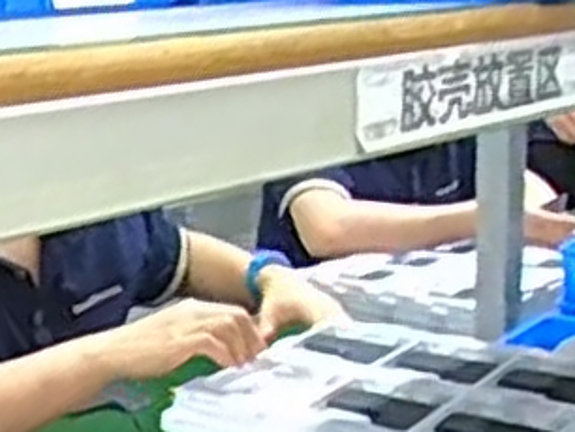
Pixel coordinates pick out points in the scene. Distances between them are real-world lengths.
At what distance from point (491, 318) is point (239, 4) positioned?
2.763 ft

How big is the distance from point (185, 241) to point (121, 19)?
101.0 centimetres

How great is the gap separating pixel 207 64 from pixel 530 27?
228 millimetres

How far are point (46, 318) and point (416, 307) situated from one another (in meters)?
0.446

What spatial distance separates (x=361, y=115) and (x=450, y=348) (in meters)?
0.773

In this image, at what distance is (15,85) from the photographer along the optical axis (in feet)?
1.292

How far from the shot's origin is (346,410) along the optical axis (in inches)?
44.24

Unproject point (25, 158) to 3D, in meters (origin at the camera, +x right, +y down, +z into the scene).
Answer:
(-0.081, -0.018, 0.407)

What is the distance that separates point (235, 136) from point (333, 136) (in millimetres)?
56

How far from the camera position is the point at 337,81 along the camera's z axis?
20.35 inches

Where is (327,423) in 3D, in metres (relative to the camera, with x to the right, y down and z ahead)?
(0.033, 0.171, 1.097)

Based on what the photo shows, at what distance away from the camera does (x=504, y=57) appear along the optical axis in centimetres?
60.4

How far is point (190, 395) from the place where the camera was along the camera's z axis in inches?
45.02

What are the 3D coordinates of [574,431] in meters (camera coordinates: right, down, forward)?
(0.227, 0.172, 1.076)

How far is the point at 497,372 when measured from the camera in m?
1.202

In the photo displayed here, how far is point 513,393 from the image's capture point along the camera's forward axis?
3.815 ft

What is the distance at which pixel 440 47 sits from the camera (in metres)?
0.567

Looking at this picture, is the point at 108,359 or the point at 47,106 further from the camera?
the point at 108,359

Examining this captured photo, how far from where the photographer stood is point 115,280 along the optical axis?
1494mm
